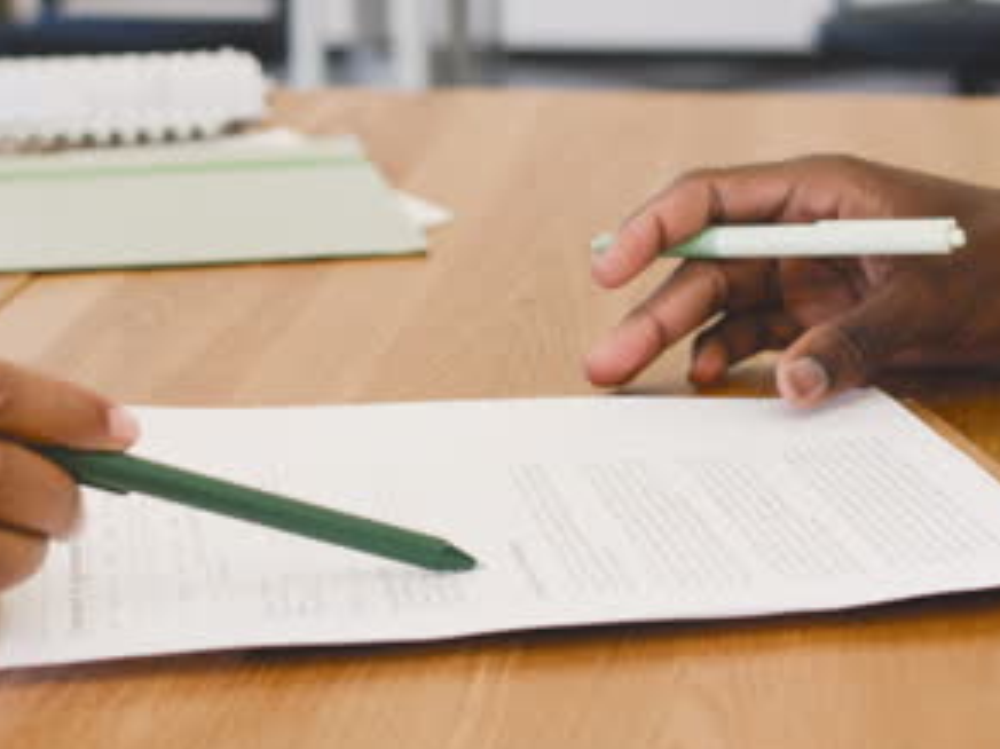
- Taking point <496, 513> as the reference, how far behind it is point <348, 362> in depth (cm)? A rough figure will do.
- 13 centimetres
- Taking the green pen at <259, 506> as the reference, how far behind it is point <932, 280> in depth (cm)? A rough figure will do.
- 19 centimetres
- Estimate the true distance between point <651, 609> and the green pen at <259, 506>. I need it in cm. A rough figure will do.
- 10 centimetres
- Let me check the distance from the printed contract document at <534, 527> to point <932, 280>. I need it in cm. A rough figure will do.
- 19 centimetres
